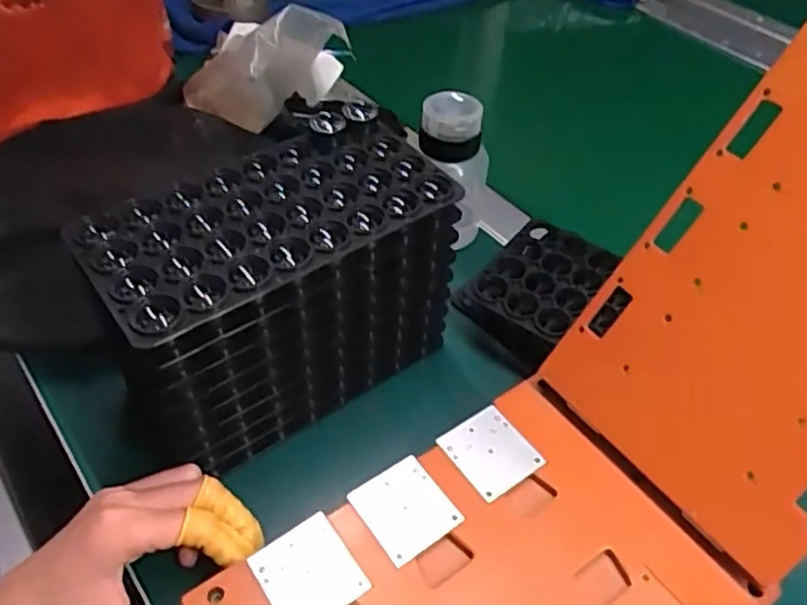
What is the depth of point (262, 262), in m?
0.368
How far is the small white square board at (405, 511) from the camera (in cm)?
36.6
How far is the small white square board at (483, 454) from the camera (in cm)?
39.3
